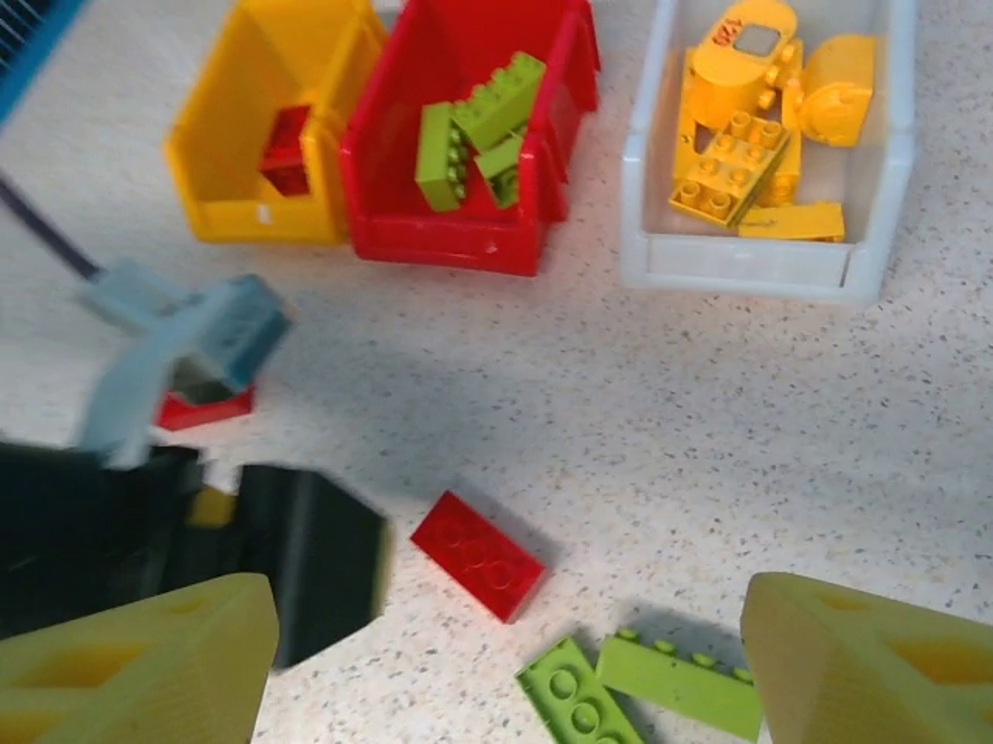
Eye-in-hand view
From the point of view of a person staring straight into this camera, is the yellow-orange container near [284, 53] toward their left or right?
right
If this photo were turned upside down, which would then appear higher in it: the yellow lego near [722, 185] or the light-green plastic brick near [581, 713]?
the light-green plastic brick
